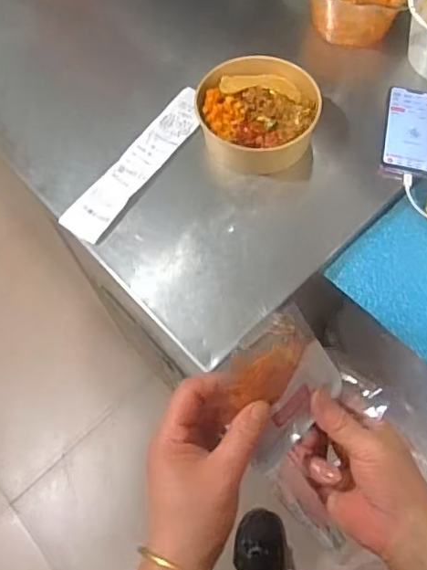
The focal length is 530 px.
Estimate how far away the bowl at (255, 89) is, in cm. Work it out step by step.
Opposite edges: (195, 109), (322, 109)
Actual size ≈ 16.6 cm
Size in the image = 322 - 195 = 127 px
Distance from the camera = focal length · actual size / size in the image = 530 · 16.6 / 127 = 69.3 cm
